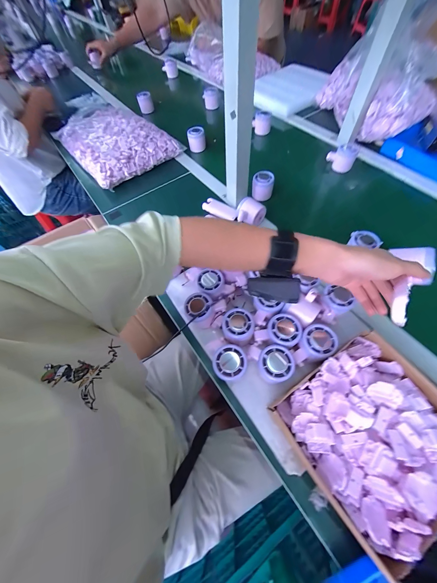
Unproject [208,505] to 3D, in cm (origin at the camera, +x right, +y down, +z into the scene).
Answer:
(-1.8, 39.7, 41.1)

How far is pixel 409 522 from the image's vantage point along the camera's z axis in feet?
0.795

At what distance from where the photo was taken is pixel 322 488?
1.029ft

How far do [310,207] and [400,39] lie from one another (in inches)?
16.80

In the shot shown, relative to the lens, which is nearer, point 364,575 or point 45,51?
point 364,575

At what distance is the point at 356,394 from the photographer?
0.309 metres

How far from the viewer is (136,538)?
9.84 inches

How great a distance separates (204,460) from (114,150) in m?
0.876

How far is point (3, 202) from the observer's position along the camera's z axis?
1.412 m

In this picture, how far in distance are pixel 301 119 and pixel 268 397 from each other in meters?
0.977

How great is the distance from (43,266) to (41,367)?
0.297 ft

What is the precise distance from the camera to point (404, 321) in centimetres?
26.5

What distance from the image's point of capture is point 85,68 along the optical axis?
4.257 ft

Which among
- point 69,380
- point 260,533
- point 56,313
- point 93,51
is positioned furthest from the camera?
point 93,51

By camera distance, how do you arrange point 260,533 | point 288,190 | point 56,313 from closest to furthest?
1. point 56,313
2. point 260,533
3. point 288,190

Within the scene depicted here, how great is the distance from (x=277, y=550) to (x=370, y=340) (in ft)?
1.898

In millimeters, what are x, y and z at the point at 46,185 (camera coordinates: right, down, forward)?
(-770, -474, 990)

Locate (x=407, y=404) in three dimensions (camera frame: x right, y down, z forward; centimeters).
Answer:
(24.9, 15.0, 29.2)

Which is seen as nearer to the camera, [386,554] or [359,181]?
[386,554]

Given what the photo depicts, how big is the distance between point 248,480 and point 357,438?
265 millimetres

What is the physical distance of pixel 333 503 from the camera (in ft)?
0.993

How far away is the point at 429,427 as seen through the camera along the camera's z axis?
0.278m

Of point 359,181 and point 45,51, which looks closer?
point 359,181
